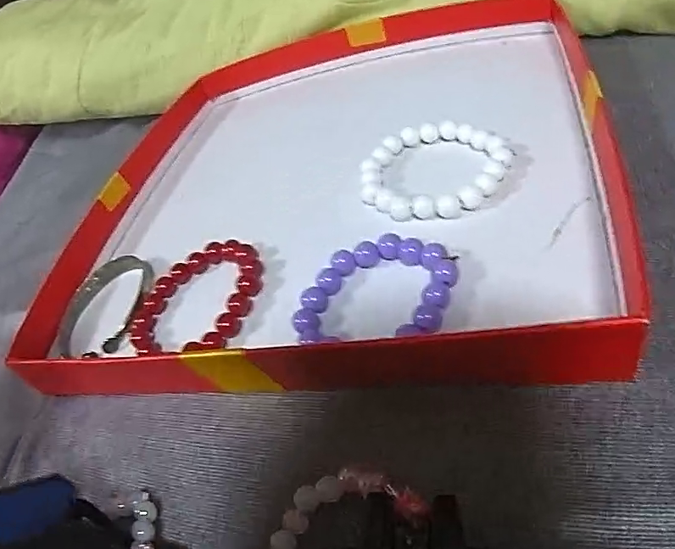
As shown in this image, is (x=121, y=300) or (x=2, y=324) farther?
(x=2, y=324)

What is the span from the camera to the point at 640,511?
0.347 ft

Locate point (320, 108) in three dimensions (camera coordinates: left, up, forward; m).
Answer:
(0.012, 0.103, 0.313)

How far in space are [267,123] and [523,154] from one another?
6.78 inches

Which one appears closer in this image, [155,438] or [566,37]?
[155,438]

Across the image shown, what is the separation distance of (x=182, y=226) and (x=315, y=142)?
8.4cm

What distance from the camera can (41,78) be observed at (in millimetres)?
420

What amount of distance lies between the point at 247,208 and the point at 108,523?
0.160m

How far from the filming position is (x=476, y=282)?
17.5 centimetres

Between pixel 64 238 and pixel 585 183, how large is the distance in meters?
0.344

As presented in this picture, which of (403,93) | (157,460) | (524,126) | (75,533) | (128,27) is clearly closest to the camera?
(75,533)

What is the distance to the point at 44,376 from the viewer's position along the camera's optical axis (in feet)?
0.698

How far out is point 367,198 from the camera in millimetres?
219

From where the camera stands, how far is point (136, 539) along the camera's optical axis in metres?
0.152

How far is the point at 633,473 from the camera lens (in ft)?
0.373

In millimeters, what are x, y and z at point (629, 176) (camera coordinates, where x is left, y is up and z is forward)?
(-120, 46, 192)

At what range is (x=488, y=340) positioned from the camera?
13.0 centimetres
